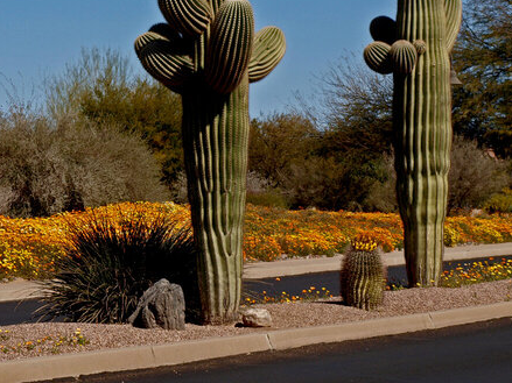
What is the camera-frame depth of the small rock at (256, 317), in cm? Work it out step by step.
Opposite edges: (240, 318), (272, 318)
Physical size across the line of sight ≈ 32.9 cm
Size in the image = 272 - 240 = 32 px
Focal length ≈ 950 px
Depth = focal length · physical size / size in the image = 950 · 32.9 / 32 = 976.7 cm
